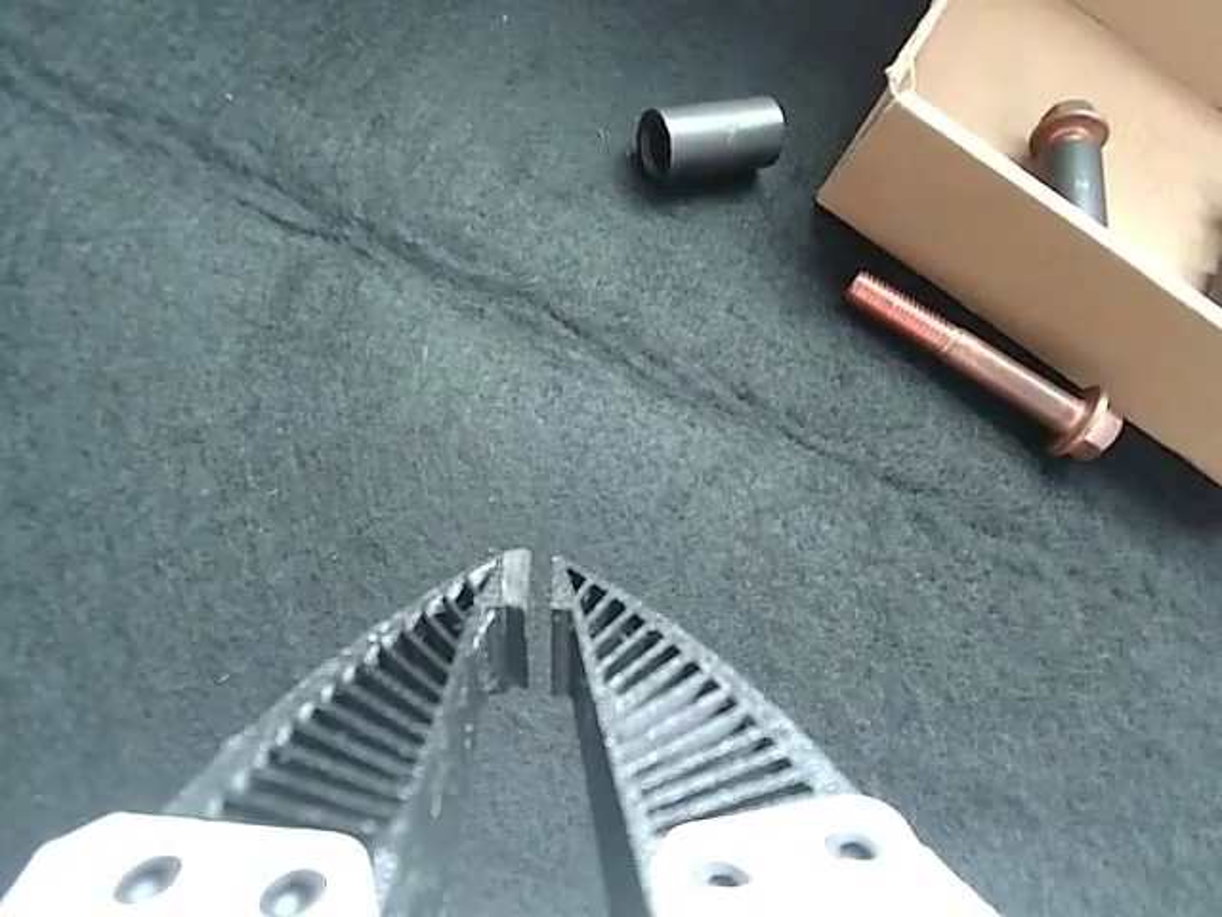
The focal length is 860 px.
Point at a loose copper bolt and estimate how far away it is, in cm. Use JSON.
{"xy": [984, 362], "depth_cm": 22.7}
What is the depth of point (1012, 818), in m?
0.192
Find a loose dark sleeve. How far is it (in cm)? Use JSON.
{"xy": [711, 138], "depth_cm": 22.2}
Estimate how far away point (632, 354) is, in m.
0.210
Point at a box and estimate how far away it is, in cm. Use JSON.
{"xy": [1011, 222], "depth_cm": 21.1}
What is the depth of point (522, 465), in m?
0.193
